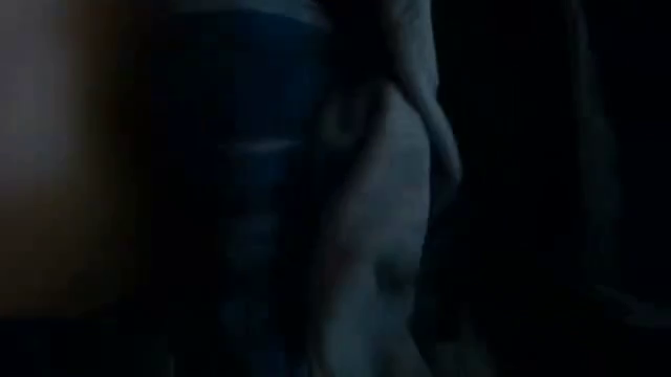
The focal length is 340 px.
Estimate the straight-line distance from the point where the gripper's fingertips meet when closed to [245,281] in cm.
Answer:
4.0

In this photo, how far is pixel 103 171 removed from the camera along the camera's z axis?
8.3cm

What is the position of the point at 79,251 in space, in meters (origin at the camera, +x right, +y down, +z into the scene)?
(-0.062, 0.014, 0.080)

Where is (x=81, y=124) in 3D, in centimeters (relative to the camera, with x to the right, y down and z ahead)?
(-6.0, -1.6, 7.8)

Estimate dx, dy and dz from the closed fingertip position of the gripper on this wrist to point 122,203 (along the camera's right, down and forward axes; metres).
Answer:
(-0.065, -0.016, -0.023)

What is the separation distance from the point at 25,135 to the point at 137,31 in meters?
0.036

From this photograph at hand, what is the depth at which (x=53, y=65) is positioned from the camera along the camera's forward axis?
73mm

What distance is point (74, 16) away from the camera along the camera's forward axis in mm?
76

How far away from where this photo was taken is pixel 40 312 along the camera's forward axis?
0.244 ft

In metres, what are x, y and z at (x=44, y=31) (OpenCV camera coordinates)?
(-0.063, -0.034, 0.072)

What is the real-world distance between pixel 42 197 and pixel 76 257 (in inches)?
0.62

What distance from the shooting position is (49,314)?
0.076m

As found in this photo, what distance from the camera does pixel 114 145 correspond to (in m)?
0.084

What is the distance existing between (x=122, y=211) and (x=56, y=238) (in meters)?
0.014

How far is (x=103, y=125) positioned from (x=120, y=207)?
21 millimetres

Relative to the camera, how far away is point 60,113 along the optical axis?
0.246 feet

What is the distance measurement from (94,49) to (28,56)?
0.013 m

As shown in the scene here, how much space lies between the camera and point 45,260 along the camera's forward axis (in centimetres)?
7.5

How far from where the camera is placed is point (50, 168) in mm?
75

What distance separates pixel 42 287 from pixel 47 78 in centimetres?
4.6
